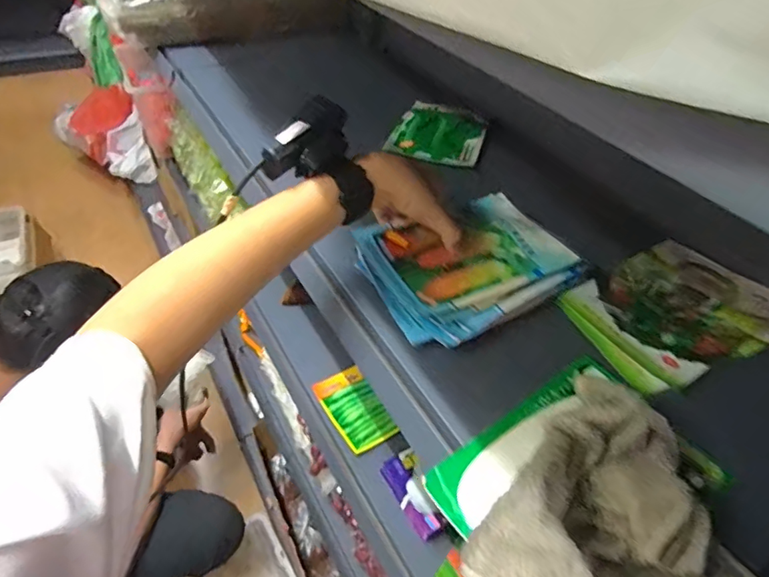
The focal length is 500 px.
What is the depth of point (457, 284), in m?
0.442
